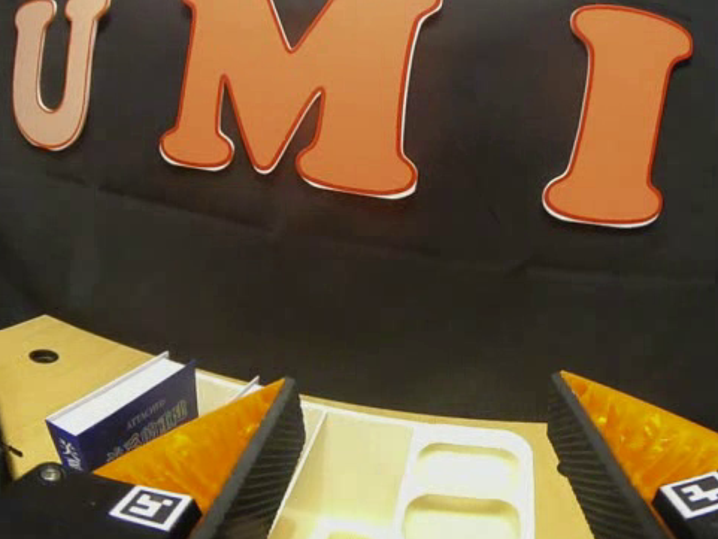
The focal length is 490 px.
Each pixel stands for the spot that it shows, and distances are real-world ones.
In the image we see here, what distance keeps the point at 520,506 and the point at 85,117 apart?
801mm

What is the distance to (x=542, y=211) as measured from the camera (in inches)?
20.85

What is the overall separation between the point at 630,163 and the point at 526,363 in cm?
33.0

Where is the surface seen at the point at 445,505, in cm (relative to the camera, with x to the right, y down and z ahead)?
(5.7, 20.1, 31.1)

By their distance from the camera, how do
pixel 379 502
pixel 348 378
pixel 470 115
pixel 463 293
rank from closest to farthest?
pixel 379 502 → pixel 470 115 → pixel 463 293 → pixel 348 378

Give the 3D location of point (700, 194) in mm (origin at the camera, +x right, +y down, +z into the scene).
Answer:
(419, -87, 474)

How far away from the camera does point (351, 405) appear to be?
0.712 meters

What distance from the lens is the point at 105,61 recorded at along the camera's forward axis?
1.977 ft

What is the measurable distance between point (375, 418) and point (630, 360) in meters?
0.393

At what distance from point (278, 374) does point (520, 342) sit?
14.36 inches

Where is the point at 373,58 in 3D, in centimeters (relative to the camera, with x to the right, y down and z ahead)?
(1.4, -27.5, 50.4)

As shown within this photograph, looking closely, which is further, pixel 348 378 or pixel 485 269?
pixel 348 378

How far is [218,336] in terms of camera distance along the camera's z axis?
2.386 feet

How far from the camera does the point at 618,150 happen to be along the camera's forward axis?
480 mm

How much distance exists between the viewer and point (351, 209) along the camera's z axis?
586mm

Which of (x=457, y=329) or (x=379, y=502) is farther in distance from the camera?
(x=457, y=329)

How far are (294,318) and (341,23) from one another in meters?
0.451

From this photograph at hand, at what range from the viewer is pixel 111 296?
757 mm

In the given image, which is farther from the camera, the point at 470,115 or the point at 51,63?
the point at 51,63

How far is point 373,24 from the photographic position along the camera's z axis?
489 mm

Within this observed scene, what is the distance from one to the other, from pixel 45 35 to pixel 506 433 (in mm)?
955

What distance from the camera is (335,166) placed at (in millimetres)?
565

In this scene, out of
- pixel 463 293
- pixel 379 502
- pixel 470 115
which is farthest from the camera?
pixel 463 293
